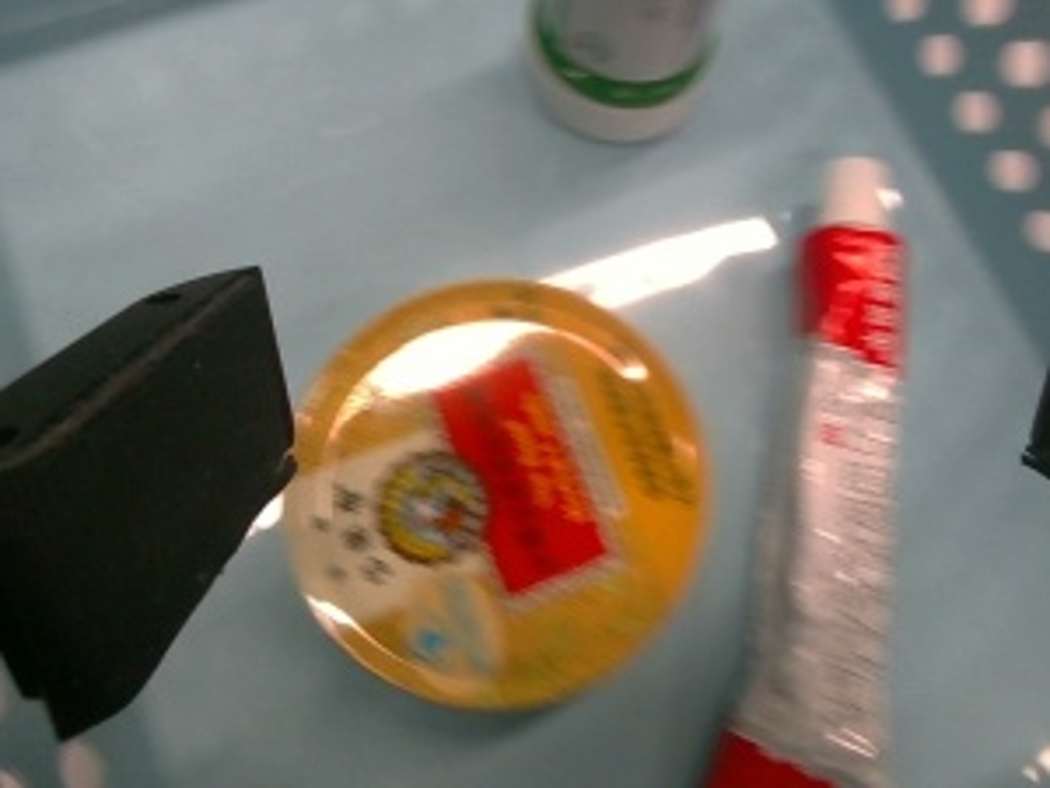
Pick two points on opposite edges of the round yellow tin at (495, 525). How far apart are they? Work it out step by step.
Actual size: about 6.9 cm
Edges: (495, 281), (495, 705)
Size in pixels = 705 - 281 = 424 px
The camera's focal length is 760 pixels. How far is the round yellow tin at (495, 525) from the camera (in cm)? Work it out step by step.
Depth = focal length * actual size / size in pixels = 760 * 6.9 / 424 = 12.4 cm
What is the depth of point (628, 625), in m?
0.12
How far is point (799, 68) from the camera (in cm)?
18.2
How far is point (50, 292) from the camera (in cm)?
14.5
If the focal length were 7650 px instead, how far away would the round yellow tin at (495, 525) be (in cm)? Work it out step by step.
Depth = focal length * actual size / size in pixels = 7650 * 6.9 / 424 = 124.5 cm
